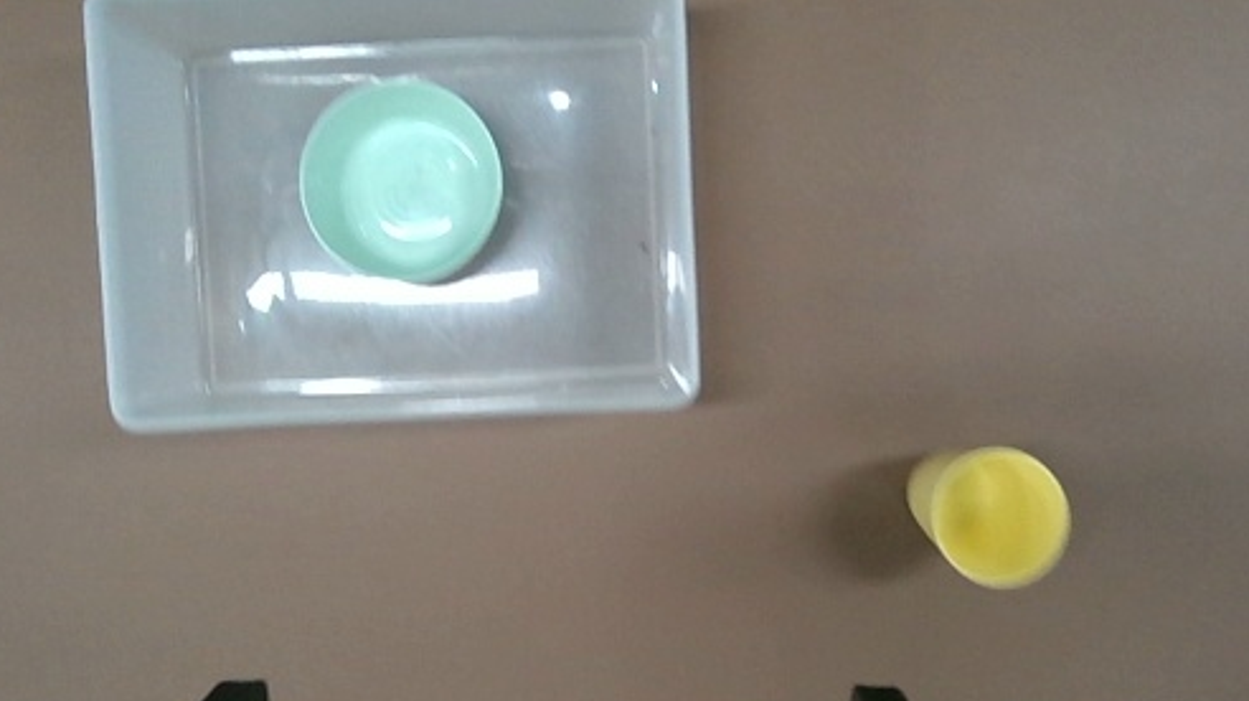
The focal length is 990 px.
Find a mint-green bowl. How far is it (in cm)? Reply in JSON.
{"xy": [402, 161], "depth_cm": 62.4}
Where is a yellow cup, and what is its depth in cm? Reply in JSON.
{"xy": [988, 504], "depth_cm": 62.3}
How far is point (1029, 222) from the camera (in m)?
0.63
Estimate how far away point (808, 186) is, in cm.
62.6
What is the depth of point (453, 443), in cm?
63.3
